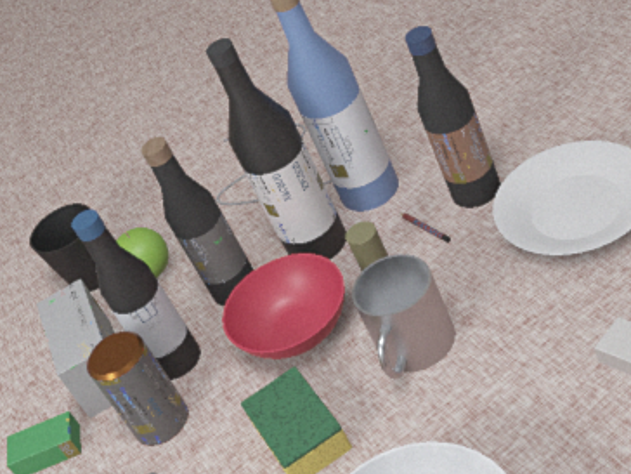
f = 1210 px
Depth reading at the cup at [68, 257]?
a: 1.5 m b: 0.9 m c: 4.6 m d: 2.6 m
a
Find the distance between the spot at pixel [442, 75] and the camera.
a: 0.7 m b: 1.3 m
b
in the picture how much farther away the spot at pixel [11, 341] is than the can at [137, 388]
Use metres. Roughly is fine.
0.3 m
